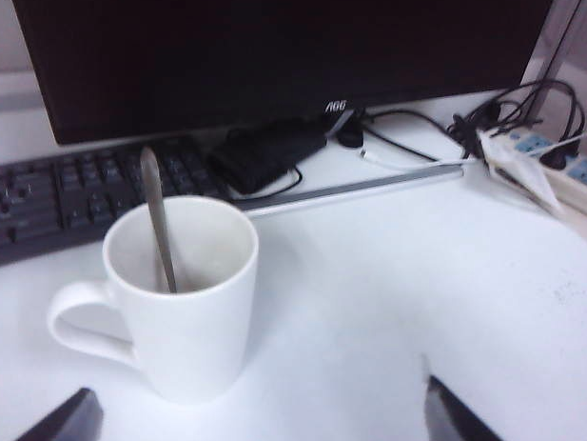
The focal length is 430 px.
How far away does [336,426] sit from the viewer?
0.979 feet

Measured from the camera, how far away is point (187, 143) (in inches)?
19.83

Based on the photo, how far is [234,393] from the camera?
31.0 centimetres

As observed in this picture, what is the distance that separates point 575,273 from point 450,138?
26.2 cm

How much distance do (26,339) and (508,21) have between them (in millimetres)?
563

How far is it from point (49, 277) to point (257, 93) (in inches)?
9.79

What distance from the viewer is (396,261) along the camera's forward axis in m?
0.426

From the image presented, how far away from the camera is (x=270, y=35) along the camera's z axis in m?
0.389

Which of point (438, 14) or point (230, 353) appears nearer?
point (230, 353)

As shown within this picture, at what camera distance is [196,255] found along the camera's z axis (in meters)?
0.300

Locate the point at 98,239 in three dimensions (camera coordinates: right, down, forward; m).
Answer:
(-0.182, 0.018, 0.408)

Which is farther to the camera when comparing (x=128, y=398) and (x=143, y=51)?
(x=143, y=51)

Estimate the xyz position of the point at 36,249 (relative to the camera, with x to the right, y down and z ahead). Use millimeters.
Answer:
(-222, 25, 379)

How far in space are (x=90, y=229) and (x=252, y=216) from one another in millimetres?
154

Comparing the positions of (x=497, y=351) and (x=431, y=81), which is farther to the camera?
(x=431, y=81)

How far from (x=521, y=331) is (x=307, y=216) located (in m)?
0.229

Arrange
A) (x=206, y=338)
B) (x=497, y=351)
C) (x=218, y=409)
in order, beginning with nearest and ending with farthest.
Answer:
1. (x=206, y=338)
2. (x=218, y=409)
3. (x=497, y=351)

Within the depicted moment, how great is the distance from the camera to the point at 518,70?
54.0 cm

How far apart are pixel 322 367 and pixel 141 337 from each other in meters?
0.144

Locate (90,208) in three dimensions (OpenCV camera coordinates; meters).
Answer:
(-0.188, -0.011, 0.406)

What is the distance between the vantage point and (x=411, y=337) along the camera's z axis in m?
0.359

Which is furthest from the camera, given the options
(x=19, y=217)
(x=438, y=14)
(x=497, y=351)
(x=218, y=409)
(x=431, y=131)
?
(x=431, y=131)

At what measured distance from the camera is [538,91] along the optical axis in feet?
2.427
